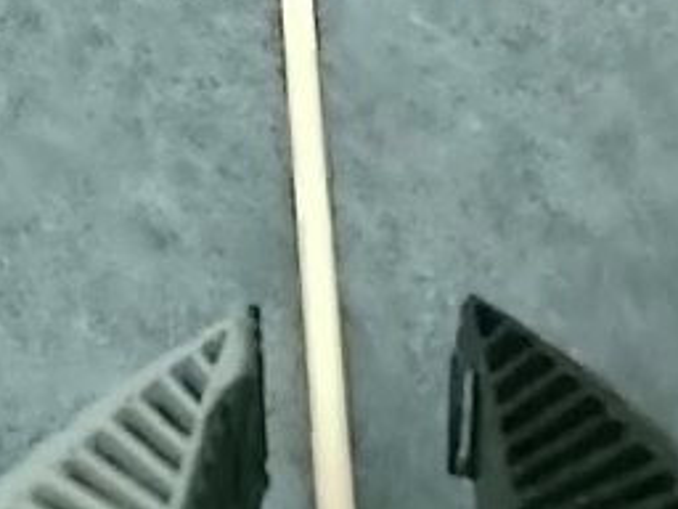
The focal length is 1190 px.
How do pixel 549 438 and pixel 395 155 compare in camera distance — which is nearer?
pixel 549 438

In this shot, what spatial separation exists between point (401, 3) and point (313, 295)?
5.6 centimetres

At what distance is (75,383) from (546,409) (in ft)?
0.295

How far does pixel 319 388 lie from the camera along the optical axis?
186 millimetres

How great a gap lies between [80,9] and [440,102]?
0.062m

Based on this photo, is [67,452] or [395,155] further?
[395,155]

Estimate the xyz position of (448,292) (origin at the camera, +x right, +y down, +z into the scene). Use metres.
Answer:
(0.018, 0.006, 0.195)

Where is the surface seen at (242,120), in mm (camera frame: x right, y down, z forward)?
(-16, -22, 197)

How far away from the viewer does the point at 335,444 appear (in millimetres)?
185

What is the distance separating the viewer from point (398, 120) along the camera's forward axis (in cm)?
20.1

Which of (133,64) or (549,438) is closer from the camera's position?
(549,438)

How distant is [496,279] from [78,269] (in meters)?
0.067

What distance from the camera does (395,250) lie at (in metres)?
0.195

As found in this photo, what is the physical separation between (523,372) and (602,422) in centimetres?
1.3

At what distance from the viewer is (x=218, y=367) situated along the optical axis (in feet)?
0.393

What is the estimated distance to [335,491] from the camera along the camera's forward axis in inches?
7.22

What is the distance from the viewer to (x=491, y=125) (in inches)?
8.06

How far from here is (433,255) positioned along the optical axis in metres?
0.196

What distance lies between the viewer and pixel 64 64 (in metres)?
0.196

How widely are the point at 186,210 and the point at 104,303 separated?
1.9cm

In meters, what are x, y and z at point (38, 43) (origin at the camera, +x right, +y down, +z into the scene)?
(-0.049, -0.034, 0.196)
